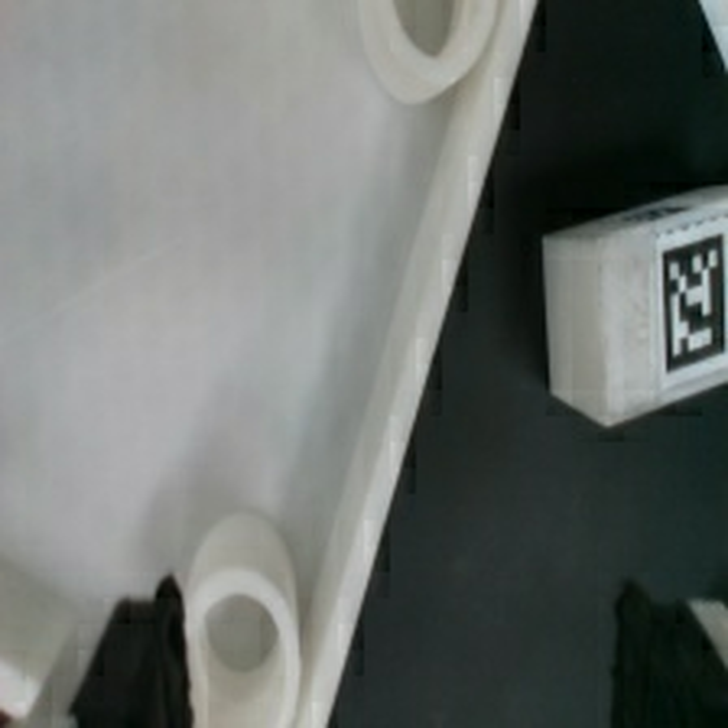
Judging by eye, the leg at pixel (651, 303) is 0.146 m from the camera.
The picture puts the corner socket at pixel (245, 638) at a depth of 0.160 m.
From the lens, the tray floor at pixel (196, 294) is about 0.151 m away.
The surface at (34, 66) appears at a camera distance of 0.138 m.
